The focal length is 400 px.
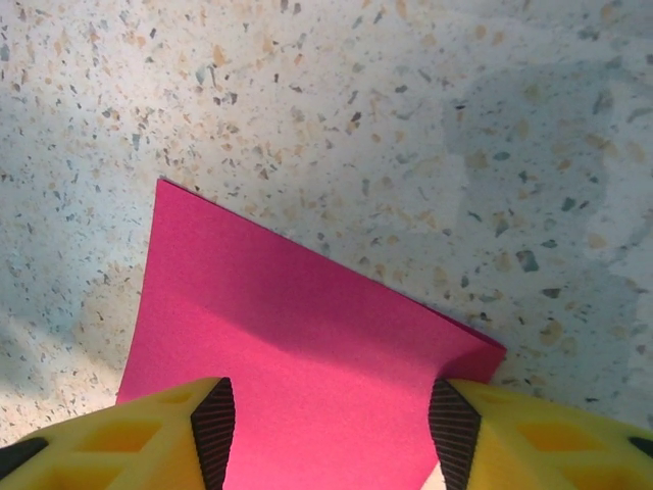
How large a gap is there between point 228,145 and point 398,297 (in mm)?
54

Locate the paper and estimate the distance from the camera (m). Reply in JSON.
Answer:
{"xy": [307, 338], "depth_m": 0.101}

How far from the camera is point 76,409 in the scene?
15.3 centimetres

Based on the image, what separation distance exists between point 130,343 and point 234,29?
0.100 meters

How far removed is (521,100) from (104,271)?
0.124 meters

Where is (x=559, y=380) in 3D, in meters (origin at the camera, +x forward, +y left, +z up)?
(0.081, -0.047, -0.027)

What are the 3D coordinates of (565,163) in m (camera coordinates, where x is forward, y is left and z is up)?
(0.071, -0.043, 0.015)

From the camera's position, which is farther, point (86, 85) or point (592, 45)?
point (86, 85)

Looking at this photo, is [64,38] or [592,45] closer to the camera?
[592,45]

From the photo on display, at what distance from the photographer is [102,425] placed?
6.8cm

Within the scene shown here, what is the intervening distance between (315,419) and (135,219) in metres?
0.076

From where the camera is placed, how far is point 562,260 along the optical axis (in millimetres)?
75

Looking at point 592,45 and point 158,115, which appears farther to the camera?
point 158,115

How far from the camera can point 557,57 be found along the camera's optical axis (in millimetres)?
68

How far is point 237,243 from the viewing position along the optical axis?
0.102 meters

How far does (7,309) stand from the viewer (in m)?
0.153

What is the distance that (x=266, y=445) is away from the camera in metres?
0.116

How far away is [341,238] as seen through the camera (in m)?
0.092
